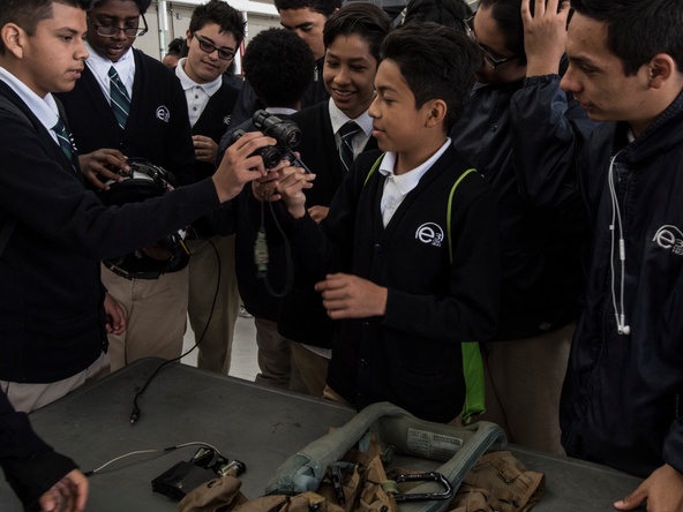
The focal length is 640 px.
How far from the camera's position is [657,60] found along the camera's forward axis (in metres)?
1.12

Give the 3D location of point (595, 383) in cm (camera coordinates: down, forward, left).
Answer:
(24, 125, -49)

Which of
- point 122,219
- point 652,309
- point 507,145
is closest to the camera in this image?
point 652,309

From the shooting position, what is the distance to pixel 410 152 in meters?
1.53

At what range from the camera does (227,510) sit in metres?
1.07

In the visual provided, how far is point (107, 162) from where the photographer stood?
185 cm

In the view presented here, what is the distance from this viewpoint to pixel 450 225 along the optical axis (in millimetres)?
1443

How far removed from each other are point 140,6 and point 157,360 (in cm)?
119

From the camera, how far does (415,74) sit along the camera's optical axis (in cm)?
147

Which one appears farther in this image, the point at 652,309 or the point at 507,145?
the point at 507,145

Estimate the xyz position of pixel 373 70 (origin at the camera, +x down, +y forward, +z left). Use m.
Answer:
(-0.55, 1.89, -0.09)

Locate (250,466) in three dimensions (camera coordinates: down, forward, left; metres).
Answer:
(0.41, 1.28, 0.18)

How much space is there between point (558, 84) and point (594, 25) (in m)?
0.30

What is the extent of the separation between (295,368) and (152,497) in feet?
3.56

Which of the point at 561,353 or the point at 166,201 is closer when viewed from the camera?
the point at 166,201

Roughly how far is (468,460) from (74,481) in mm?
677

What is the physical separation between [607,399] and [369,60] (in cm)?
114

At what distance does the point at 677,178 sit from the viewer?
3.72 ft

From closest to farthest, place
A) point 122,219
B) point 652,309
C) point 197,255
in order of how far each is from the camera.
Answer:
point 652,309 → point 122,219 → point 197,255

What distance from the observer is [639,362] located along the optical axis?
1.18 meters

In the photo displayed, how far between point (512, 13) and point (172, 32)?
5724 millimetres

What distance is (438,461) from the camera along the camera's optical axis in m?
1.25
